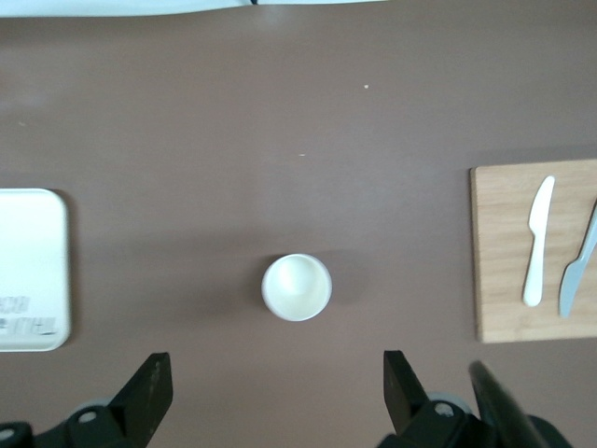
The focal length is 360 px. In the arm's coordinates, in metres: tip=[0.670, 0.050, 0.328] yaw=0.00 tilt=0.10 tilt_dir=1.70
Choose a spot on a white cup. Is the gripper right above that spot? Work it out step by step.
White cup: pixel (297, 282)
Where the gripper would land: (293, 269)
Error right in the image ~ 0.005 m
Error up in the image ~ -0.018 m
Image right, in the arm's axes = (cos(yaw), sin(yaw)) = (cos(0.00), sin(0.00)) = (1.000, 0.000)
Image up, in the arm's axes = (-sin(yaw), cos(yaw)) = (0.000, 1.000)
Move = error right * image right + error up * image up = 0.005 * (1.000, 0.000) + (-0.018) * (0.000, 1.000) = (0.005, -0.018) m
Goal = tip + move = (0.670, 0.050) + (0.005, -0.018) = (0.675, 0.032) m
Length of the move = sqrt(0.005**2 + (-0.018)**2) = 0.019 m
Lined up (within 0.02 m)? 0.019 < 0.02, so yes
